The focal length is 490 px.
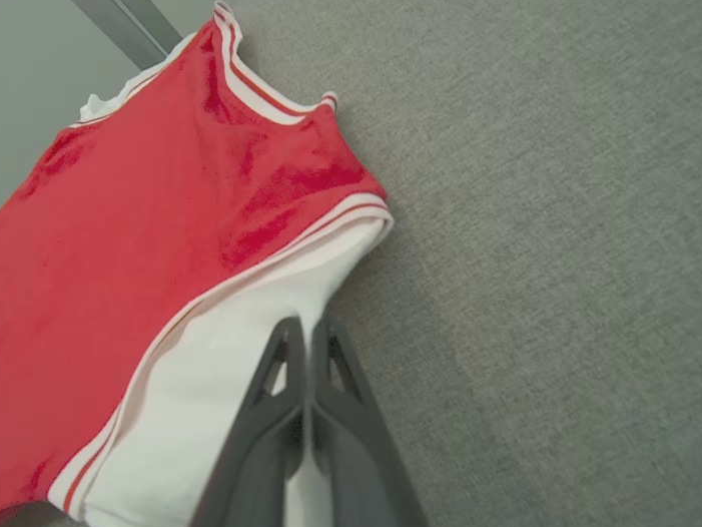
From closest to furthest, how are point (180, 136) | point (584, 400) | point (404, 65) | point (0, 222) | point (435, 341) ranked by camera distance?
point (584, 400) < point (435, 341) < point (404, 65) < point (180, 136) < point (0, 222)

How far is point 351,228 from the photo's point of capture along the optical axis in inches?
6.29

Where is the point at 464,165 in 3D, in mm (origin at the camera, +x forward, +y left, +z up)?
(192, -41, 36)

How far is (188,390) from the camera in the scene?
0.487ft

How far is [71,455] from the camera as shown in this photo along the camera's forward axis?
0.174 meters

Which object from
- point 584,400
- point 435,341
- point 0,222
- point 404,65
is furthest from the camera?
point 0,222

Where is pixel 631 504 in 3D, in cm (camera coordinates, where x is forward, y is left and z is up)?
(12.5, -6.8, -5.9)

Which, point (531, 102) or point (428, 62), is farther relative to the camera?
point (428, 62)

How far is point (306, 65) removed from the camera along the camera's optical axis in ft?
0.902

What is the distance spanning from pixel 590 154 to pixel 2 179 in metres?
0.820

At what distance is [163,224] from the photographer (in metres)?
0.243

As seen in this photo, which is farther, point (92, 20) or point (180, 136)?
point (92, 20)

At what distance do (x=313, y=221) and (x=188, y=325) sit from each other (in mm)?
56

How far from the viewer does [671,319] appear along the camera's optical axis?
0.462 feet

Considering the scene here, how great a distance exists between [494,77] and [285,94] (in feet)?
0.366

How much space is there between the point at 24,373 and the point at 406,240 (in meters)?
0.207

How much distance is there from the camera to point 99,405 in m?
0.188

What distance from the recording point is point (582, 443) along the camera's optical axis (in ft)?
0.442

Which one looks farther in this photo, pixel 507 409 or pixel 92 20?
pixel 92 20

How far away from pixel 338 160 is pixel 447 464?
110mm

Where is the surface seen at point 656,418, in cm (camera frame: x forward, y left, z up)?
(13.1, -7.7, -3.9)

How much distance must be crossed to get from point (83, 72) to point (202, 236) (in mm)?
585

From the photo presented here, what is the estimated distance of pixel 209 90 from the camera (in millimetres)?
280
